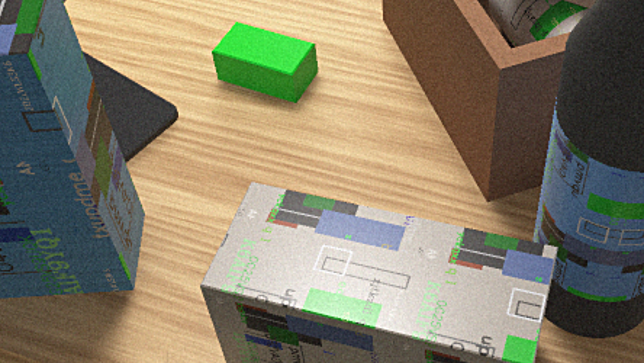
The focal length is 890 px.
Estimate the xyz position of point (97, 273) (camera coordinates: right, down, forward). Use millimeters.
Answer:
(-136, 56, 549)

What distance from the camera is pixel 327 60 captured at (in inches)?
27.00

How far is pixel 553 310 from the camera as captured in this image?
514 mm

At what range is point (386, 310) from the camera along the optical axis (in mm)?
429

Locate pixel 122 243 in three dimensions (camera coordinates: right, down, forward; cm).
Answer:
(-12.1, 3.7, 54.4)

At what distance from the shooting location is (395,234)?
45.7cm

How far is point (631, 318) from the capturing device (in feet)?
1.653

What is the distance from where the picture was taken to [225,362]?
52.6 cm

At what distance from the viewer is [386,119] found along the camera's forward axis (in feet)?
2.101

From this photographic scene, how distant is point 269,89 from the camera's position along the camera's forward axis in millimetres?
660

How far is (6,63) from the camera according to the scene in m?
0.416
